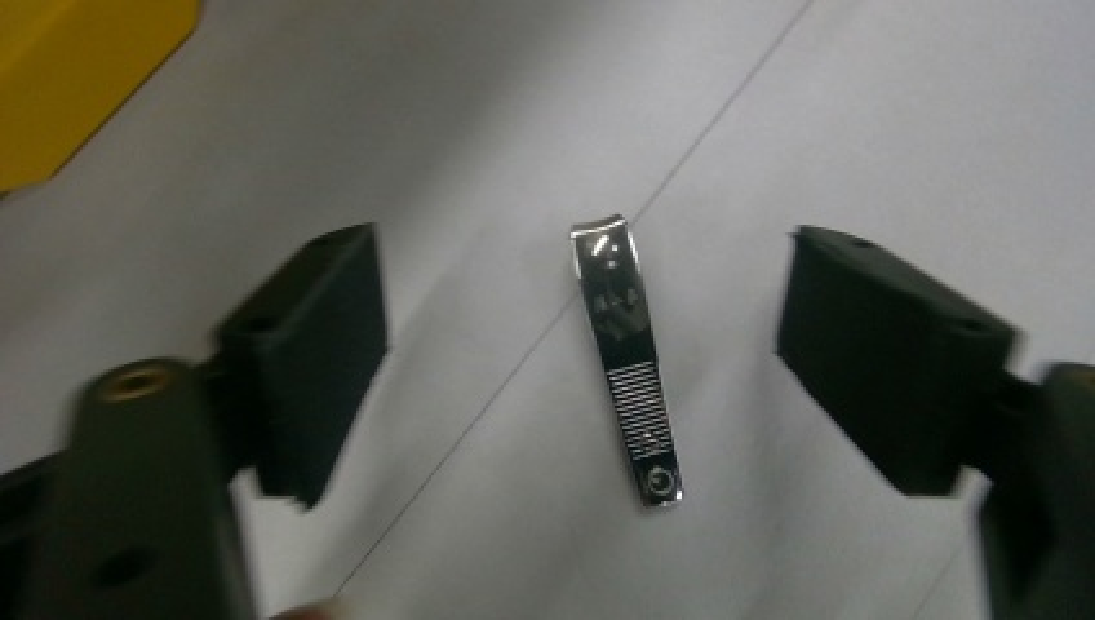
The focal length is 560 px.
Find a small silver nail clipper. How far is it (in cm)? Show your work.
Position in the image: (605, 259)
Opposite edges: (596, 223), (666, 503)
Size in pixels = sqrt((666 - 596)**2 + (503 - 223)**2) = 289 px
Physical size ~ 5.7 cm
Distance = focal length * physical size / size in pixels = 560 * 5.7 / 289 = 11.0 cm
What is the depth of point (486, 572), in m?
0.11
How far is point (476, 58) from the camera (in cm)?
12.6
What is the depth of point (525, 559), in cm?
11.1
